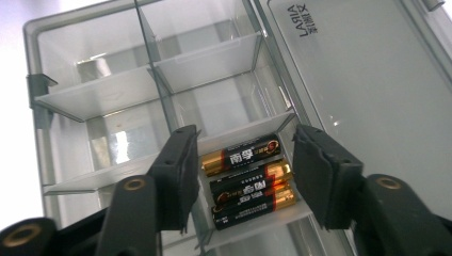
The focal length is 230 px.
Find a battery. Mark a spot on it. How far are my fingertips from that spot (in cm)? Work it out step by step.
Where the fingertips would meet: pixel (244, 141), depth: about 11.2 cm
Battery: pixel (259, 148), depth: about 14.3 cm
Forward = object depth - fingertip depth = 14.3 - 11.2 = 3.1 cm
Right of the fingertips: about 1.2 cm
Down from the fingertips: about 0.6 cm
Distance = sqrt(forward^2 + right^2 + down^2) = sqrt(3.1^2 + 1.2^2 + 0.6^2) = 3.4 cm
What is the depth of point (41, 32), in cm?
13.5
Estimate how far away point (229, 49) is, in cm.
13.4
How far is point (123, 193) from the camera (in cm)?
6.1
